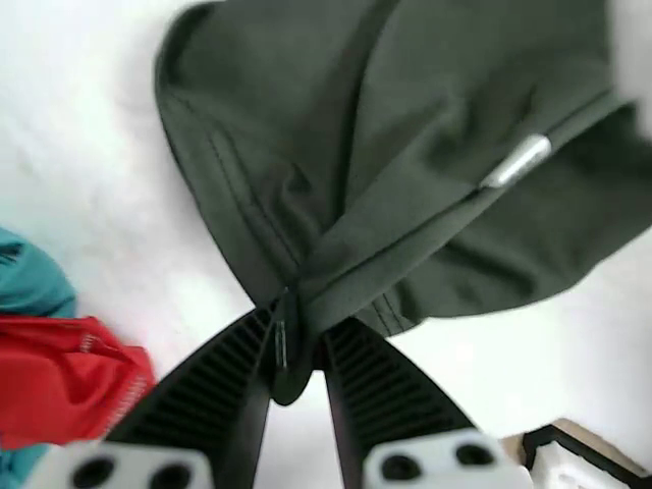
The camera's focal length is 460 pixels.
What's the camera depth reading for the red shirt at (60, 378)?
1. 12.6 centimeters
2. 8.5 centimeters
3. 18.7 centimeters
3
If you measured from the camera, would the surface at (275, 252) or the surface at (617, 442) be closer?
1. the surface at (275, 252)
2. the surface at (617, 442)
1
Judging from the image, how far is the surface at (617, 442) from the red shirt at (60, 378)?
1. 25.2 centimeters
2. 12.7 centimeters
1
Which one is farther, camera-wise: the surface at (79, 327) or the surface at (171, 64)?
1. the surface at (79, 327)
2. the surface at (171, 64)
1
